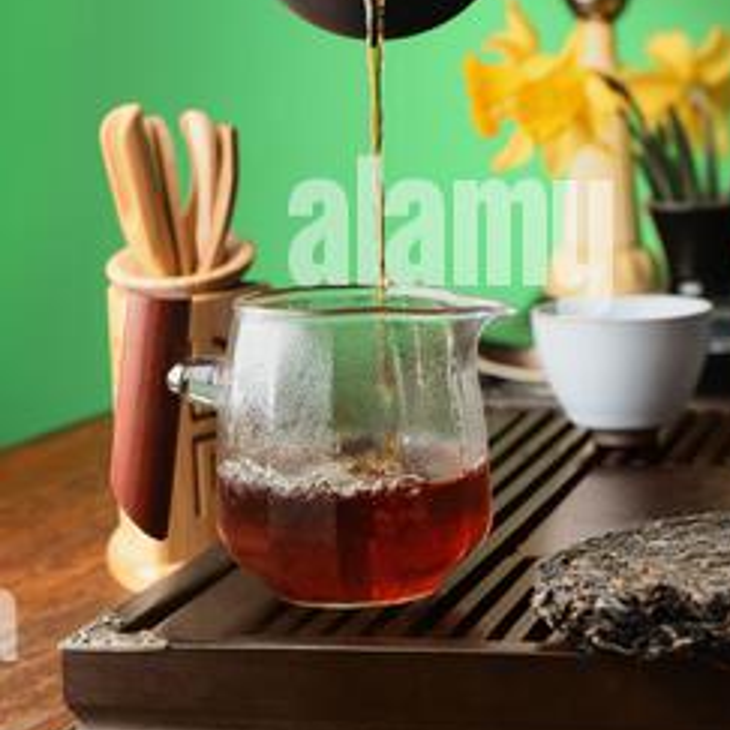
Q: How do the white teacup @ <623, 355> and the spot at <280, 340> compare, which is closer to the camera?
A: the spot at <280, 340>
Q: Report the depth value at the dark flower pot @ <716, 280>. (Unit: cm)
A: 142.5cm
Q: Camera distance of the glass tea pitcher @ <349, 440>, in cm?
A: 100.2cm
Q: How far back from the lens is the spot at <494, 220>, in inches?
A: 64.2in
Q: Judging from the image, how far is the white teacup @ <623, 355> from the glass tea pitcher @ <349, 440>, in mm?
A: 249mm
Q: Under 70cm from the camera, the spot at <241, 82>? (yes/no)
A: no
